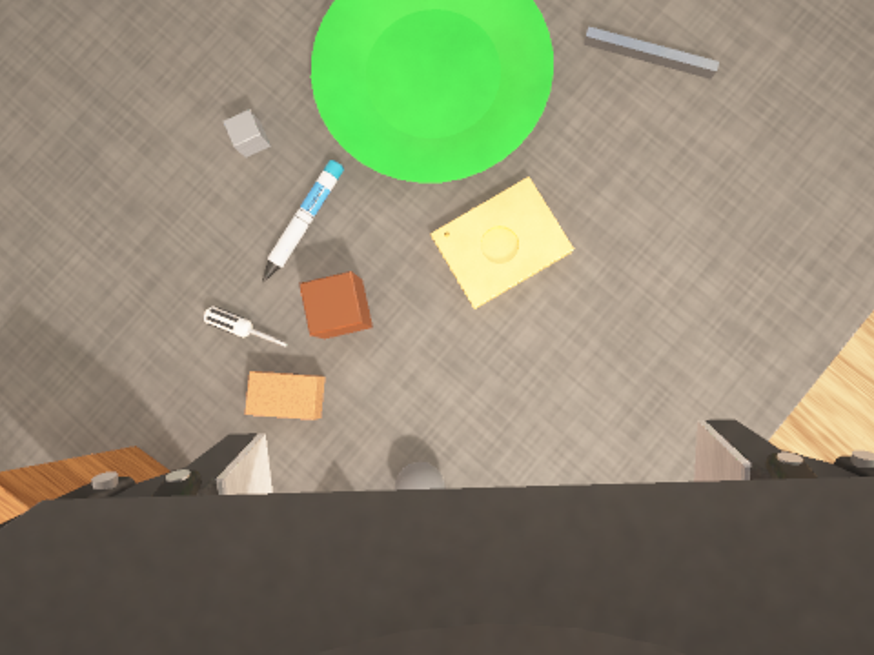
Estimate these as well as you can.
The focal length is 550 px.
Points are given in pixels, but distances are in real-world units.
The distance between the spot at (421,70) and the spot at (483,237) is 16 cm.
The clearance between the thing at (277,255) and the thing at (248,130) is 6 cm.
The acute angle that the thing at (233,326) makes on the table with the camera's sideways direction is 22°.
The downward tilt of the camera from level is 83°.
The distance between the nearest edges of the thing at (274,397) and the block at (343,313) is 3 cm.
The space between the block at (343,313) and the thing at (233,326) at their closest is 3 cm.
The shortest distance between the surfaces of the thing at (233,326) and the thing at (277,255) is 3 cm.
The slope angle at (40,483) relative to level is 90°.
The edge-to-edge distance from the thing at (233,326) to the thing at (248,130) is 13 cm.
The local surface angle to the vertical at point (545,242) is 90°.
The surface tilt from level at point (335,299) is 0°.
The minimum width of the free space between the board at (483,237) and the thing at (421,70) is 2 cm.
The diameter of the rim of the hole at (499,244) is 3 cm.
